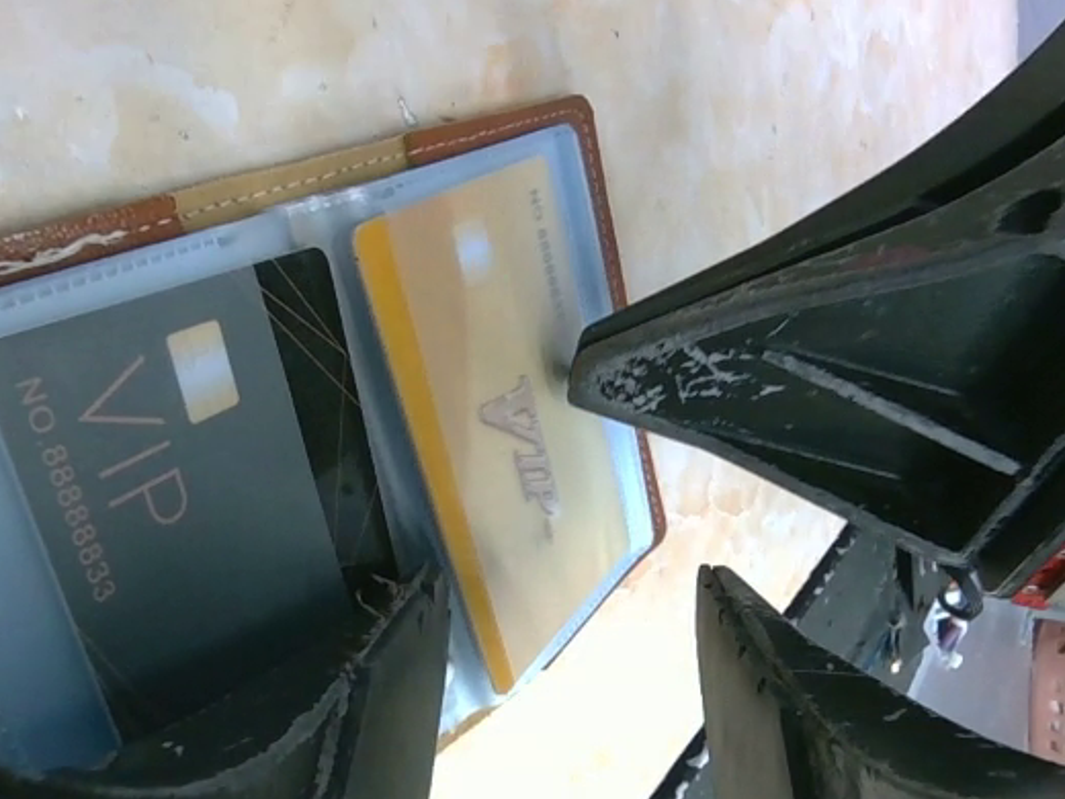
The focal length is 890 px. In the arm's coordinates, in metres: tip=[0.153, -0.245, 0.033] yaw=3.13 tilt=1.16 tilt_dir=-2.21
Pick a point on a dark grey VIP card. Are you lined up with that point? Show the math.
Dark grey VIP card: pixel (166, 492)
Going straight down, the gripper lands at: (497, 577)
Gap right in the image ≈ -0.064 m
Gap up in the image ≈ 0.018 m
Image right, in the arm's axes = (cos(yaw), sin(yaw)) = (cos(3.13), sin(3.13)) = (-1.000, 0.012)
Image up, in the arm's axes = (-sin(yaw), cos(yaw)) = (-0.012, -1.000)
Move = gap right * image right + gap up * image up = -0.064 * (-1.000, 0.012) + 0.018 * (-0.012, -1.000) = (0.064, -0.019) m
New position = tip + move = (0.153, -0.245) + (0.064, -0.019) = (0.217, -0.264) m
Distance to move = sqrt(0.064^2 + (-0.019)^2) = 0.067 m
Lined up (within 0.02 m)? 0.067 >= 0.02, so no
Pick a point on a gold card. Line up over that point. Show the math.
Gold card: pixel (504, 369)
Going straight down, the gripper lands at: (497, 577)
Gap right in the image ≈ 0.001 m
Gap up in the image ≈ 0.037 m
Image right, in the arm's axes = (cos(yaw), sin(yaw)) = (cos(3.13), sin(3.13)) = (-1.000, 0.012)
Image up, in the arm's axes = (-sin(yaw), cos(yaw)) = (-0.012, -1.000)
Move = gap right * image right + gap up * image up = 0.001 * (-1.000, 0.012) + 0.037 * (-0.012, -1.000) = (-0.001, -0.037) m
New position = tip + move = (0.153, -0.245) + (-0.001, -0.037) = (0.152, -0.282) m
Distance to move = sqrt((-0.001)^2 + (-0.037)^2) = 0.037 m
Lined up before moving (within 0.02 m)? 0.037 >= 0.02, so no
